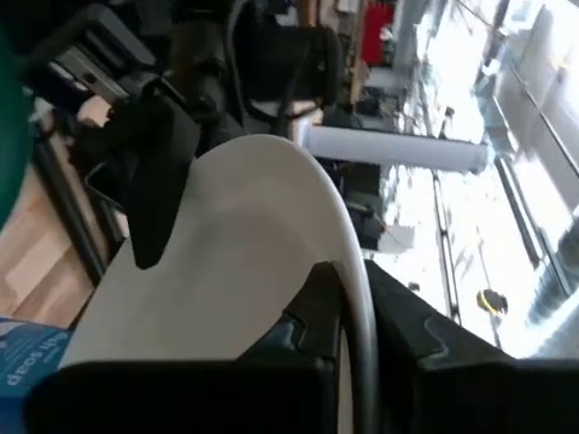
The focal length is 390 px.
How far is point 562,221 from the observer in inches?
135.15

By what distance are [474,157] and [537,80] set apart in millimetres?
2968

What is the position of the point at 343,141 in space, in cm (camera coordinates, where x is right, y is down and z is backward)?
(27.6, -38.6, -198.4)

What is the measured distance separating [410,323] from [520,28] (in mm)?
5457

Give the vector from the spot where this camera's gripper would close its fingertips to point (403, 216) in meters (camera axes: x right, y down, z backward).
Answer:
(1.470, -0.027, -4.897)

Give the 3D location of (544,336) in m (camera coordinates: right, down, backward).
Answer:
(2.193, 1.032, -3.226)

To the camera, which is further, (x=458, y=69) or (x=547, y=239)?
(x=458, y=69)

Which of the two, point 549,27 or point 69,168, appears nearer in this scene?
point 69,168

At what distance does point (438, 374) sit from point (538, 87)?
488.9 cm

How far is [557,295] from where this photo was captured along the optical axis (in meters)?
3.140

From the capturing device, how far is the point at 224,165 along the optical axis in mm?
163

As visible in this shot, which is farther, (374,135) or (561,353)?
(561,353)

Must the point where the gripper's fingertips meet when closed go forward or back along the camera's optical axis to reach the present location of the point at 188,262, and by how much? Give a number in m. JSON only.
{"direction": "forward", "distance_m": 0.073}

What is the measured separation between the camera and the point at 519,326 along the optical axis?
3585mm

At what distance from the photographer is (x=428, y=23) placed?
4.810m

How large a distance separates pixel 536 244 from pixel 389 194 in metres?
1.885

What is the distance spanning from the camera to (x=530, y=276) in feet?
11.785

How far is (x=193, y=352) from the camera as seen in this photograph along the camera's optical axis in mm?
166

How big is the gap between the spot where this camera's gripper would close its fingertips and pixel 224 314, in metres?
0.068

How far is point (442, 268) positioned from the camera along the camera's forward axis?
4.785 m

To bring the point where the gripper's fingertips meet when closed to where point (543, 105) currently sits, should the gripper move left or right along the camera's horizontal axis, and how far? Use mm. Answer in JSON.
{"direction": "right", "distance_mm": 2587}

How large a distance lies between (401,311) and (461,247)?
5.109 metres

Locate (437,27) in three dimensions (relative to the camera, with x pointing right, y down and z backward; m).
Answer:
(1.868, -2.403, -4.812)

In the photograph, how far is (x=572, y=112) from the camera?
3.412m

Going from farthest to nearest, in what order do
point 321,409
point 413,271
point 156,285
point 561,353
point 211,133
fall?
1. point 413,271
2. point 561,353
3. point 211,133
4. point 156,285
5. point 321,409

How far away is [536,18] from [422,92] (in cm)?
143.0

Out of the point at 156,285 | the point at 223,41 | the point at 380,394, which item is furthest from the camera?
the point at 223,41
